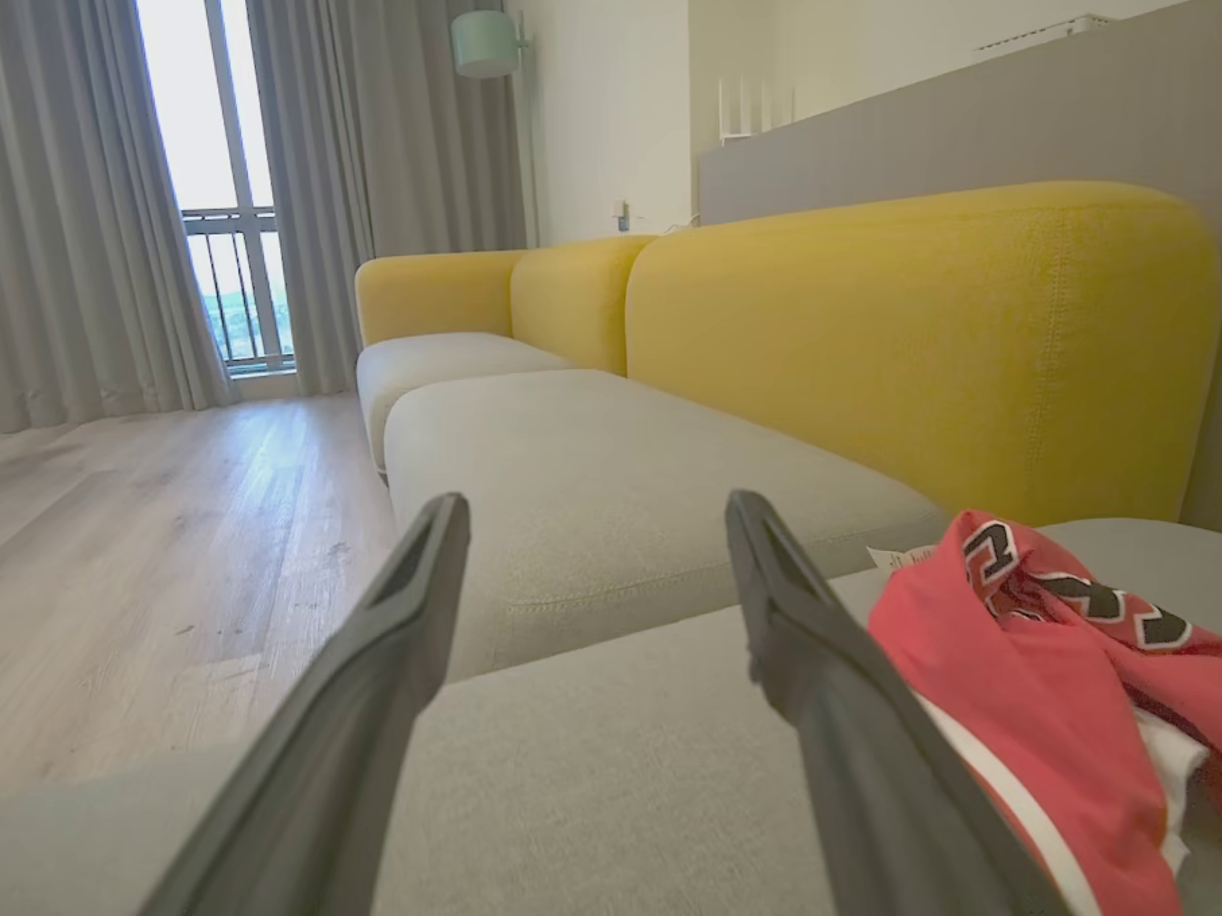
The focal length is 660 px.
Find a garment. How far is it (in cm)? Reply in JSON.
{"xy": [1027, 648], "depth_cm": 27.1}
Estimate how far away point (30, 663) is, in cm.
110.6
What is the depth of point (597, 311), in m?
1.768
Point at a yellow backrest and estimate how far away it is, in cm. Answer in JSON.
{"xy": [961, 334], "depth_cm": 74.3}
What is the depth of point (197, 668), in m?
1.074
